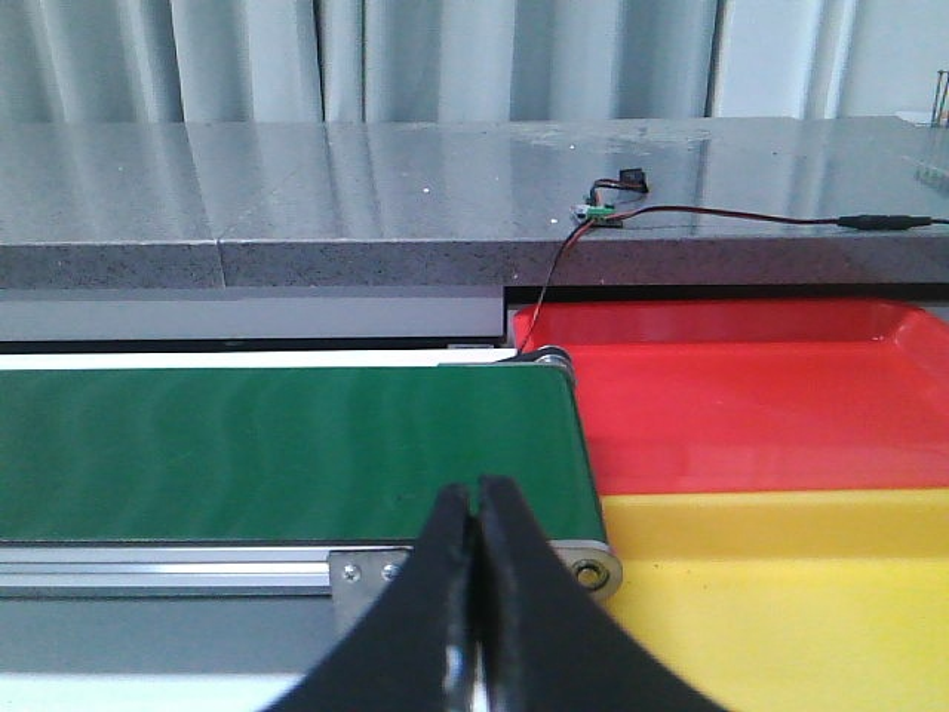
Along the gripper's forward direction, how far do the fingertips have left to the yellow plastic tray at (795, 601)? I need it in cm. -> 18.3 cm.
For a straight-on approach to the yellow plastic tray, what lateral and vertical repositioning does the gripper need first? I need it in cm. -> Right by 14.8 cm / down by 16.5 cm.
